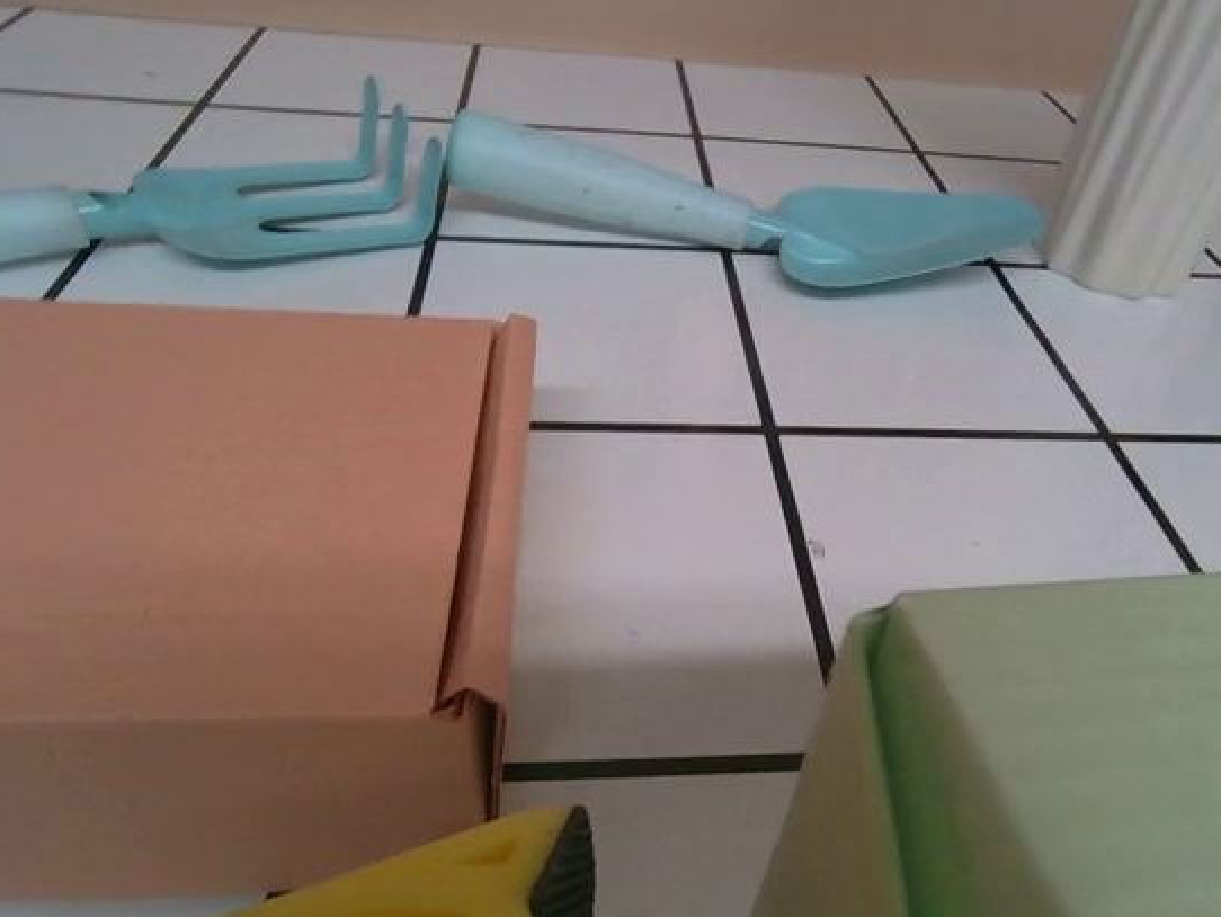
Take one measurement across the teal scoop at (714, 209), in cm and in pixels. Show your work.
True size ≈ 18.0 cm
Opposite edges: (447, 168), (995, 254)
Apparent size = √((995 − 447)² + (254 − 168)²) = 555 px
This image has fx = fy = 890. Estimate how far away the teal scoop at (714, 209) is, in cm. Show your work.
Distance = focal length × true size / apparent size = 890 × 18.0 / 555 = 28.9 cm
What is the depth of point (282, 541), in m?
0.139
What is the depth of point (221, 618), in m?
0.128
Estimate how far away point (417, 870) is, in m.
0.076
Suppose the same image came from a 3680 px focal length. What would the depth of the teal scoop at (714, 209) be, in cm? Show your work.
Distance = focal length × true size / apparent size = 3680 × 18.0 / 555 = 119.4 cm
